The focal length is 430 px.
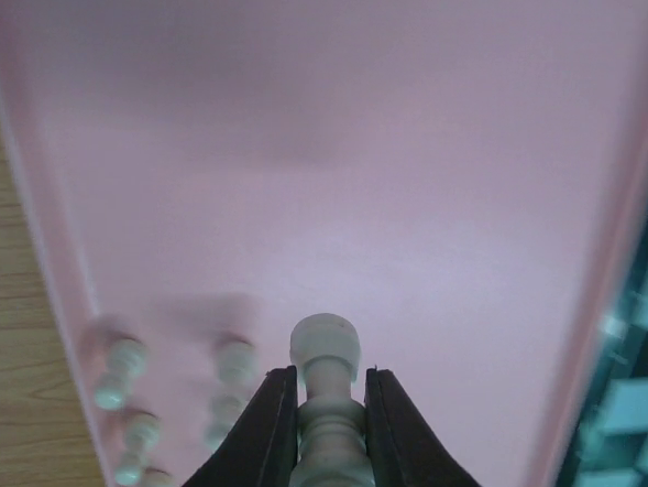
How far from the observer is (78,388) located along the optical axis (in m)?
0.176

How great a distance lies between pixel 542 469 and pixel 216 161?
23.3 cm

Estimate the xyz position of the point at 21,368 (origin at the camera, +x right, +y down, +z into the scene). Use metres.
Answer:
(-0.130, 0.054, 0.184)

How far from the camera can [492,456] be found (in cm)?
23.2

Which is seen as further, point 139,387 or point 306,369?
point 139,387

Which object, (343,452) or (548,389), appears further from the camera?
(548,389)

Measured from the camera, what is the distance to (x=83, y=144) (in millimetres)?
147

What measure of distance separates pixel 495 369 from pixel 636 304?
67 mm

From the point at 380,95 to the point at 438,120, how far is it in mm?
24

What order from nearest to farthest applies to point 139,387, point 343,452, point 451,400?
point 343,452 < point 139,387 < point 451,400

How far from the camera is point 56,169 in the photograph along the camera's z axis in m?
0.149

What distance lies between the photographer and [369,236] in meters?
0.171

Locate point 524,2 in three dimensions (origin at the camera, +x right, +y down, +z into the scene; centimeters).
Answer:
(6.7, -8.0, 14.1)

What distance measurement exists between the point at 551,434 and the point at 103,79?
10.16 inches

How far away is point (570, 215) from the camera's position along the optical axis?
0.575 ft

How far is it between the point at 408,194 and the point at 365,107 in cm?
3.7

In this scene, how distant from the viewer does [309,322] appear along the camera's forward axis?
0.111 meters

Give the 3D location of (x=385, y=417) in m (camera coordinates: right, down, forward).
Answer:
(0.010, 0.028, 0.069)

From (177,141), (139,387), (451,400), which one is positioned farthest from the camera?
(451,400)

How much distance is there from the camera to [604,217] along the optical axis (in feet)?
0.572

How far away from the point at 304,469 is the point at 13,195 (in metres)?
0.144

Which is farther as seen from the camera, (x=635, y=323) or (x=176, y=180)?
(x=635, y=323)

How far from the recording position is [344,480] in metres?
0.076
